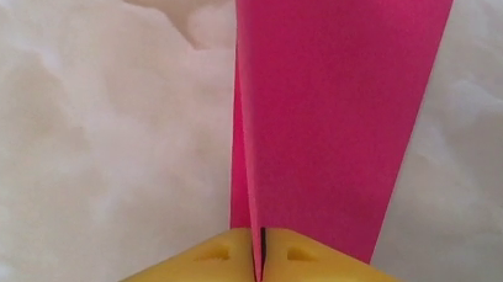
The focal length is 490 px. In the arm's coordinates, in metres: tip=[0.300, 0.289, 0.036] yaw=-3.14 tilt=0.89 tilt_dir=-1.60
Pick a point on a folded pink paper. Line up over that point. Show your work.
Folded pink paper: pixel (338, 56)
Spot straight below the gripper: (256, 264)
Gap right in the picture ≈ 0.024 m
Gap up in the picture ≈ 0.056 m
Picture right, in the arm's axes = (cos(yaw), sin(yaw)) = (cos(-3.14), sin(-3.14)) = (-1.000, -0.002)
Picture up, in the arm's axes = (-sin(yaw), cos(yaw)) = (0.002, -1.000)
Move = gap right × picture right + gap up × picture up = 0.024 × (-1.000, -0.002) + 0.056 × (0.002, -1.000) = (-0.024, -0.056) m
New position = tip + move = (0.300, 0.289) + (-0.024, -0.056) = (0.276, 0.233) m
Distance to move = √((-0.024)² + (-0.056)²) = 0.061 m
Already lined up (within 0.02 m)? 0.061 ≥ 0.02, so no
